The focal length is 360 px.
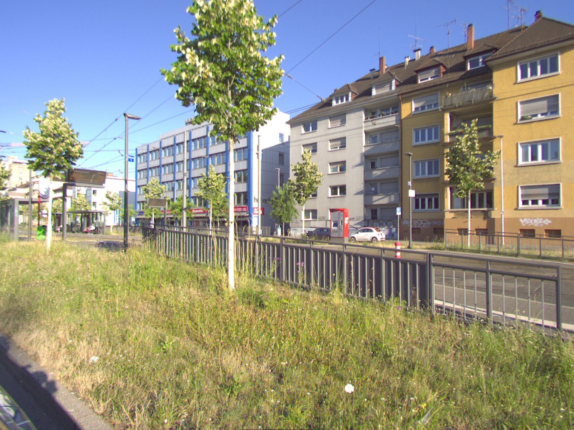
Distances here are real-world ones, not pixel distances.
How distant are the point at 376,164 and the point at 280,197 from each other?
1229cm

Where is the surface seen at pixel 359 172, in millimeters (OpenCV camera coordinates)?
(8213, -4733, 40871)

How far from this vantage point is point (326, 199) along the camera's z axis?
1723 inches

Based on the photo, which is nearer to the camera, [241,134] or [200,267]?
[241,134]

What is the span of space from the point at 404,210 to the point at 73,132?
1251 inches

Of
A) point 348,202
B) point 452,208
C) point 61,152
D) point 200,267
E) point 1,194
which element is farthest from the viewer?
point 348,202

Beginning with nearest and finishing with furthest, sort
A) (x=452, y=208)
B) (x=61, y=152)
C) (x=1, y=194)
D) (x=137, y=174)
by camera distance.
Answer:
(x=61, y=152) → (x=1, y=194) → (x=452, y=208) → (x=137, y=174)

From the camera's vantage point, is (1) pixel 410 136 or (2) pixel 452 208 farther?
(1) pixel 410 136

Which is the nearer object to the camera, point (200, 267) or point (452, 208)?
point (200, 267)

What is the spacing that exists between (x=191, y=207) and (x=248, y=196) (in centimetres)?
1027

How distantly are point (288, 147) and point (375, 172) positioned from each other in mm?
22617

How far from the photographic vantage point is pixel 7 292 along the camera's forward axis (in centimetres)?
633

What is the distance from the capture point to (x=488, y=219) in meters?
30.1

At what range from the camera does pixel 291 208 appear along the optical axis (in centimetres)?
4248

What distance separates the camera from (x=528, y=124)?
28.5 meters

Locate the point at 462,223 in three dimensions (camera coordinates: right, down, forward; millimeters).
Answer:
(15247, 722, 31391)

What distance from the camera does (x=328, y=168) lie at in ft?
144

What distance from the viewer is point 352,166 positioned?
41474 millimetres

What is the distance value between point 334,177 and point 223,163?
83.9ft

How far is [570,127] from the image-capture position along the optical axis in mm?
26831

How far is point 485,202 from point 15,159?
136 feet

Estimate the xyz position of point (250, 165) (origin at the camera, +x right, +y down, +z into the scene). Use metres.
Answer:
(-5.39, -7.15, 52.69)

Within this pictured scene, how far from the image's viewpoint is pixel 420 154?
120 feet
